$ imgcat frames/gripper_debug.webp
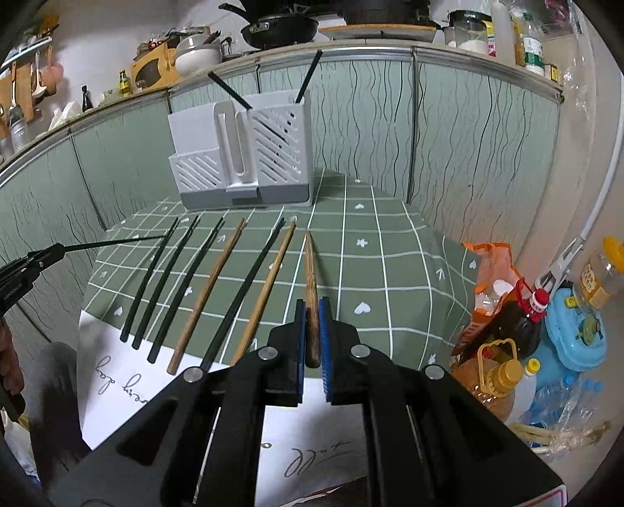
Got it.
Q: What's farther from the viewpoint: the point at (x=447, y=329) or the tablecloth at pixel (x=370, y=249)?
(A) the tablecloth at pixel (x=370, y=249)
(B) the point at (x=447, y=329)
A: (A) the tablecloth at pixel (x=370, y=249)
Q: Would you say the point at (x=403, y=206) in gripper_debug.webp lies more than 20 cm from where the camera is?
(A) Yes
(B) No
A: (A) Yes
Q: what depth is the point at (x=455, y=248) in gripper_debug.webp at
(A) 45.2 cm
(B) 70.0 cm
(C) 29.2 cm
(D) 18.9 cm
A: (C) 29.2 cm
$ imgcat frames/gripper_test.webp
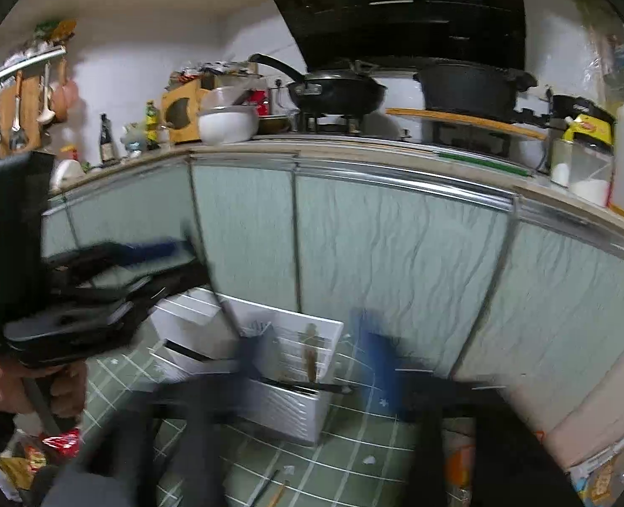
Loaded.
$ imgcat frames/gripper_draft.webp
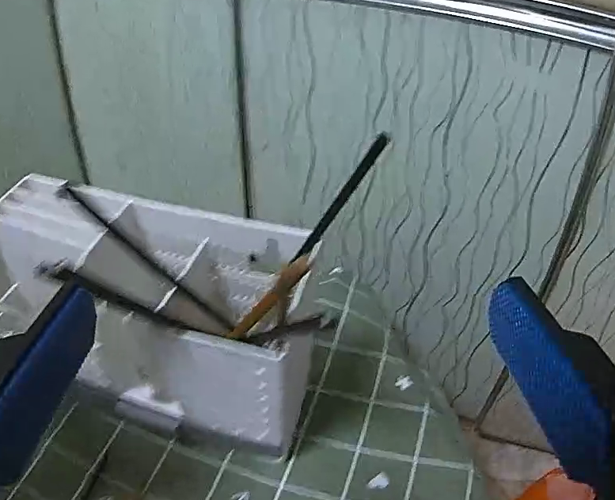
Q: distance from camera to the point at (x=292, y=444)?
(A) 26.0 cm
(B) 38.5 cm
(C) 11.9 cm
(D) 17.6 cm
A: (B) 38.5 cm
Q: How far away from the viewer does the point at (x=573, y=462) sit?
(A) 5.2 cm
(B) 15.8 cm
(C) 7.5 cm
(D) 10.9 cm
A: (C) 7.5 cm
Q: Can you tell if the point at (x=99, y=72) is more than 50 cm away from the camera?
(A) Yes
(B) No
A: (A) Yes
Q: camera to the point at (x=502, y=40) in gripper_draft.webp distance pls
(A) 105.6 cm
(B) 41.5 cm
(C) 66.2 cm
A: (B) 41.5 cm
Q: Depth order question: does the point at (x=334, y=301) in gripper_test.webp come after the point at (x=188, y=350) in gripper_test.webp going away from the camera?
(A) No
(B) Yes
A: (B) Yes
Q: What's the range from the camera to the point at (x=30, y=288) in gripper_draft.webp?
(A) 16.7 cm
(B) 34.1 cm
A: (B) 34.1 cm
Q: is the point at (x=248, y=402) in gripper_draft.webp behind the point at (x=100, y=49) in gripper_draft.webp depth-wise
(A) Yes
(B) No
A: (B) No
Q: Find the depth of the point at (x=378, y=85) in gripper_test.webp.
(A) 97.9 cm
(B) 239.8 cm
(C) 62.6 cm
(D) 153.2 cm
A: (C) 62.6 cm
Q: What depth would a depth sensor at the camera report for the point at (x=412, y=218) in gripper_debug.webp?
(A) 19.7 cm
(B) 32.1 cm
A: (B) 32.1 cm
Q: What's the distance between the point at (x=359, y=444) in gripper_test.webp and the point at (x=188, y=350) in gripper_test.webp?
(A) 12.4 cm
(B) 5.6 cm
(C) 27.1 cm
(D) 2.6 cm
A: (C) 27.1 cm
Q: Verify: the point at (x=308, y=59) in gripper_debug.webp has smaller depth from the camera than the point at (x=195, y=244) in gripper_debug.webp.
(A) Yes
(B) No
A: (B) No
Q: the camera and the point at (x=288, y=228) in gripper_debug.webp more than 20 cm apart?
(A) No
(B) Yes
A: (B) Yes
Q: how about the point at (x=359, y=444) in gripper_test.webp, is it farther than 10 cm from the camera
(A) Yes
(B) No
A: (A) Yes
